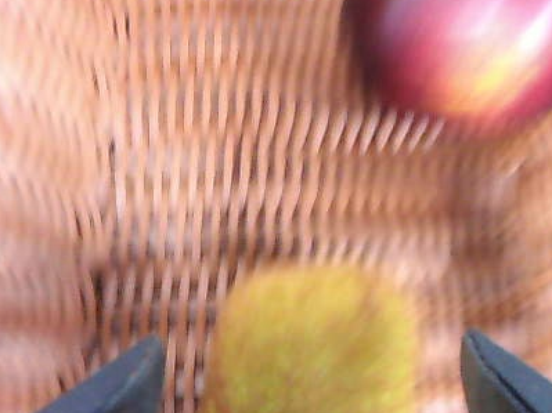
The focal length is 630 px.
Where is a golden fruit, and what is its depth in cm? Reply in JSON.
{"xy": [307, 399], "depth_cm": 13.9}
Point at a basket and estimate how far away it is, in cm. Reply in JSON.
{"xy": [29, 216], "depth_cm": 16.2}
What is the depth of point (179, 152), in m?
0.203
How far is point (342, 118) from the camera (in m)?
0.212
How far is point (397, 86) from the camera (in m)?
0.177
